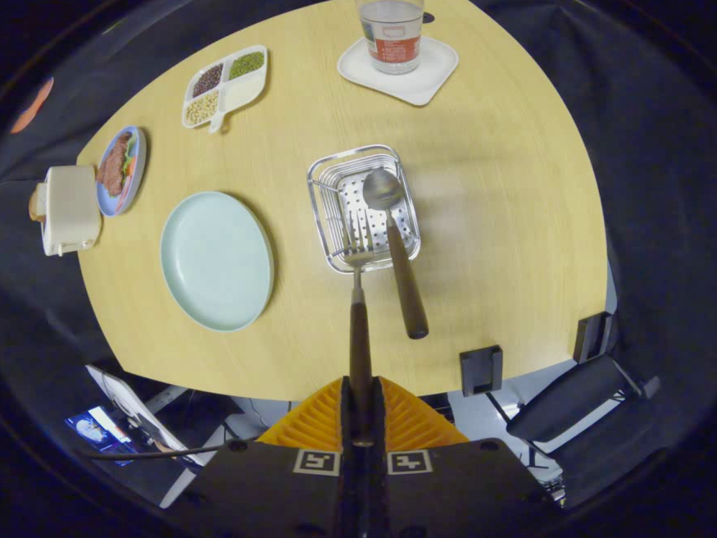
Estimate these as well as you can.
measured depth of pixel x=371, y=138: 270 mm
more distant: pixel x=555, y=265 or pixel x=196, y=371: Pixel x=196, y=371
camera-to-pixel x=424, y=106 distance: 250 mm
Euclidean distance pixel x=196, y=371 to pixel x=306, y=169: 465 mm
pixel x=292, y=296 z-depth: 328 mm
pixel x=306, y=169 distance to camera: 292 mm
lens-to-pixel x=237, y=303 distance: 341 mm
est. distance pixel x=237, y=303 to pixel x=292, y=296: 88 mm
